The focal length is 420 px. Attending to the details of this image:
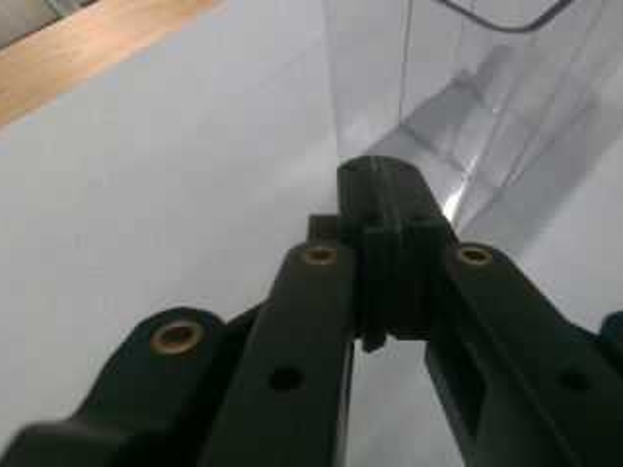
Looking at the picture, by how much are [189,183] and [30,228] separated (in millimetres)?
71

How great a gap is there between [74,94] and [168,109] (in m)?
0.055

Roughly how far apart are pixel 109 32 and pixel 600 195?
0.303 m

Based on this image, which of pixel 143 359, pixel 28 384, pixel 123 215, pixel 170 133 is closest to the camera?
pixel 143 359

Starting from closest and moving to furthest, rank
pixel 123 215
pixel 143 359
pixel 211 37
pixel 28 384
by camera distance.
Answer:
pixel 143 359 → pixel 28 384 → pixel 123 215 → pixel 211 37

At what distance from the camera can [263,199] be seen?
187mm

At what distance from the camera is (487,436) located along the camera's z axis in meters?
0.063

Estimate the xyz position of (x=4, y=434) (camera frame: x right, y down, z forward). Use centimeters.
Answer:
(-10.4, 6.9, 15.2)

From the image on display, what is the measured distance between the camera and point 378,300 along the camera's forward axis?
0.090 meters

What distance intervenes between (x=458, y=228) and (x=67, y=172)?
0.180 m

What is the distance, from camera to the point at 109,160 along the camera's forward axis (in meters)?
0.208

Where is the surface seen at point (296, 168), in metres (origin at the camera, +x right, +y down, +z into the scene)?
(-0.006, -0.030, 0.193)

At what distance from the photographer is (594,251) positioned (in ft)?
0.517

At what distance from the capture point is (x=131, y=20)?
29.0cm

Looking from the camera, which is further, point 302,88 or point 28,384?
point 302,88

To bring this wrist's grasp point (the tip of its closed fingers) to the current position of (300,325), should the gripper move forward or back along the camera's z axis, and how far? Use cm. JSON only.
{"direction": "back", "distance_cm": 4.2}

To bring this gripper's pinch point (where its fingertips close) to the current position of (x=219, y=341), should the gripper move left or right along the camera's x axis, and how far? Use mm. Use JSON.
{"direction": "left", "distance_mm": 27}

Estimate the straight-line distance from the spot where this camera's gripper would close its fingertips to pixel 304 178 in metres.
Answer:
0.087

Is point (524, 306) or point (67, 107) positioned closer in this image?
point (524, 306)

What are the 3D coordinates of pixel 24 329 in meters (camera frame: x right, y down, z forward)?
(-0.110, 0.037, 0.170)

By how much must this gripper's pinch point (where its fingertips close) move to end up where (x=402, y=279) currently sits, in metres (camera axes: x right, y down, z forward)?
(0.006, 0.014, -0.018)

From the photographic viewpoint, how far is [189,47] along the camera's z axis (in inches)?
9.52

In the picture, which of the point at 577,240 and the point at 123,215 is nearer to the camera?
the point at 577,240

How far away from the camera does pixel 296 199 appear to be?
18.5cm

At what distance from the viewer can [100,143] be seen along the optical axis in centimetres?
21.4

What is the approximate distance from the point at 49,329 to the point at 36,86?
17.0 cm

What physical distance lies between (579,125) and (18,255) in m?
0.255
